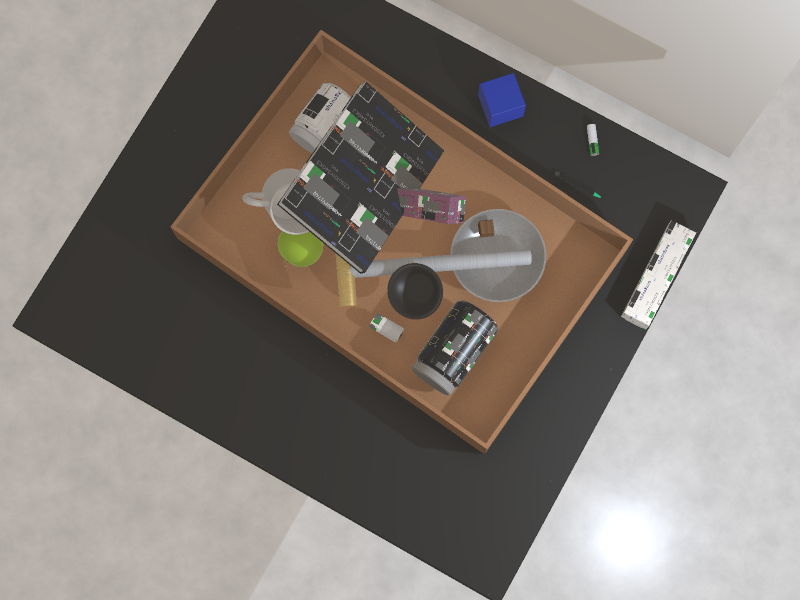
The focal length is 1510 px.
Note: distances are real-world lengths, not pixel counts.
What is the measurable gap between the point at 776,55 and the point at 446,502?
3.146 ft

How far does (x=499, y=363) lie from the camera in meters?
2.377

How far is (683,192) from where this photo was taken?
243.6 centimetres

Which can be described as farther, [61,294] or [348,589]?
[348,589]

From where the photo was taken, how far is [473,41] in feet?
10.330

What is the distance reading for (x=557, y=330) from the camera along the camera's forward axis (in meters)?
2.387

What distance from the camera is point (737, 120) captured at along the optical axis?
9.528 feet

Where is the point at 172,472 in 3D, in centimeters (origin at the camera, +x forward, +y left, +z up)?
(296.7, 44.8, -34.0)

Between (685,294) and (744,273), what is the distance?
12.8cm

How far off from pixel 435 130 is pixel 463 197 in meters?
0.187

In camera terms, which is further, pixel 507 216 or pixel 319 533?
pixel 319 533

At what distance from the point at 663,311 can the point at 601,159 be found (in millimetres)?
666

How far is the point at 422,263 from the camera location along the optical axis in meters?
2.341

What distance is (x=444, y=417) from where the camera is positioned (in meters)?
2.287

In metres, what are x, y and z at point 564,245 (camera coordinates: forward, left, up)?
(2.415, -0.264, 0.087)

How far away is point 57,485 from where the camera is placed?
296.3 cm
